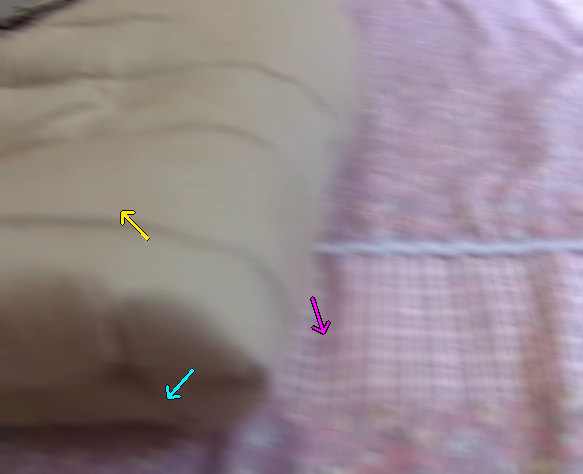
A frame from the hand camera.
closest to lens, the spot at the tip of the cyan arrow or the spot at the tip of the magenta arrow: spot at the tip of the cyan arrow
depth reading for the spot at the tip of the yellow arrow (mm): 139
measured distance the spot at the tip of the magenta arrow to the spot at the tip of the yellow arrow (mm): 100
